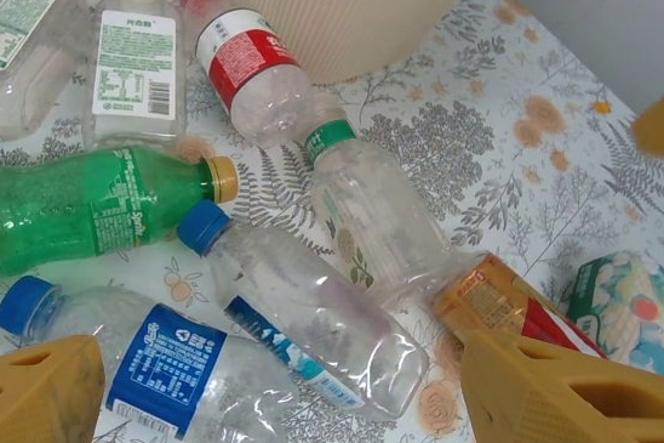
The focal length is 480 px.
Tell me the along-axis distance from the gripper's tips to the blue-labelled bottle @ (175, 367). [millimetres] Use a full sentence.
Along the gripper's pointing direction, the blue-labelled bottle @ (175, 367) lies ahead of the fingertips by 97 millimetres.
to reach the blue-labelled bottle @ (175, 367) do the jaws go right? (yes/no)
No.
